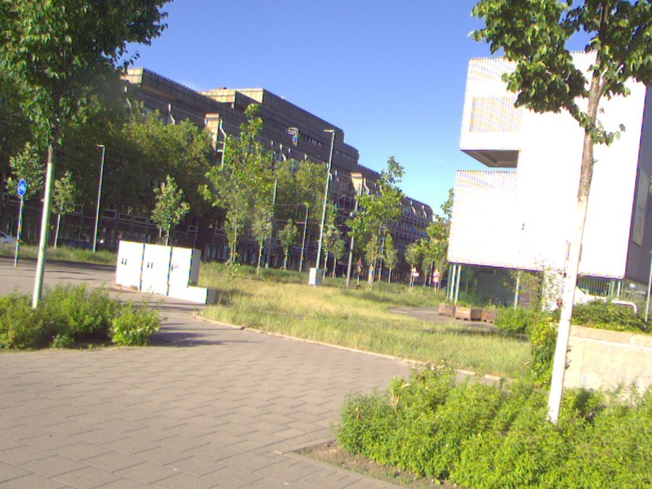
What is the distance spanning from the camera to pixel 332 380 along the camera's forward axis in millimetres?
7774

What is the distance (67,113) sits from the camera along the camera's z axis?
9.31 m

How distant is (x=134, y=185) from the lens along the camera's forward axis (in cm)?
7129

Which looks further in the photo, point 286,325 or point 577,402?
point 286,325

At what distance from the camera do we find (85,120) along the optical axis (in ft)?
30.7

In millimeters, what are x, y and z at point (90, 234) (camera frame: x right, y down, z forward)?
(-28524, -953, 82545)

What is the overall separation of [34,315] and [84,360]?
98 centimetres

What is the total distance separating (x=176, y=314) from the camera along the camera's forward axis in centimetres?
1390

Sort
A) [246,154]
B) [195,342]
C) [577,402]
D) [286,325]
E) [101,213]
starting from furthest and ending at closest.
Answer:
[101,213] > [246,154] > [286,325] > [195,342] > [577,402]

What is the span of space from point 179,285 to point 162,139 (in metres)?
57.6

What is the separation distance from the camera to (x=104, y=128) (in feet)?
31.4

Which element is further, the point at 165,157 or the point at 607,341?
the point at 165,157

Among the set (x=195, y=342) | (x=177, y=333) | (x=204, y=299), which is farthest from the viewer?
(x=204, y=299)

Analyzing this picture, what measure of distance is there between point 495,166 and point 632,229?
1033 cm

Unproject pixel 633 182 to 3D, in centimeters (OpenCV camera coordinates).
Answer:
(1492, -291, 3027)

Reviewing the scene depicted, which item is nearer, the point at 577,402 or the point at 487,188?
the point at 577,402

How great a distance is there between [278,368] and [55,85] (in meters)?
4.88

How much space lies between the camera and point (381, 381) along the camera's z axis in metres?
7.97

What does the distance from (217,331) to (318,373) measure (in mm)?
3864

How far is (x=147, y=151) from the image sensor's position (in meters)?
73.3

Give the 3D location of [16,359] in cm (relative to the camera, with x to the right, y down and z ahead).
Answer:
(-333, 122, 732)

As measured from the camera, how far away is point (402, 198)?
38290 millimetres

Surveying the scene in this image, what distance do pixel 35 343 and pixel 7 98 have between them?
189 feet
